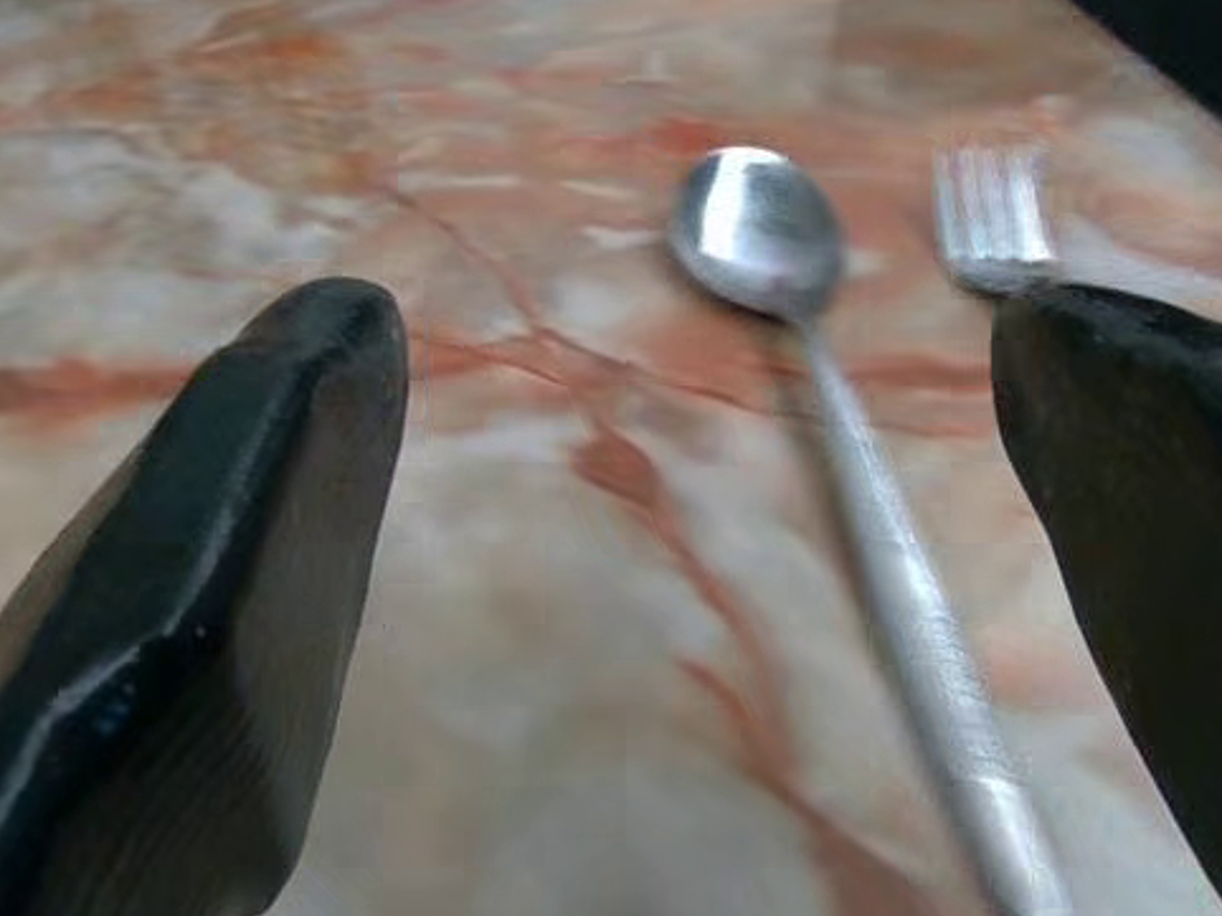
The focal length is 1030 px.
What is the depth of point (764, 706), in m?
0.135
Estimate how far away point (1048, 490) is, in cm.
9.1
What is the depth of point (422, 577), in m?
0.157
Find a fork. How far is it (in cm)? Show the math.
Position in the image: (990, 214)
Edges: (937, 228), (1045, 211)
Size in the image = √((1045 - 937)² + (228 - 211)²) = 109 px
Actual size ≈ 2.7 cm
Distance = focal length · actual size / size in the image = 1030 · 2.7 / 109 = 25.5 cm
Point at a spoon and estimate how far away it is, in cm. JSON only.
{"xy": [853, 465], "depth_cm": 17.3}
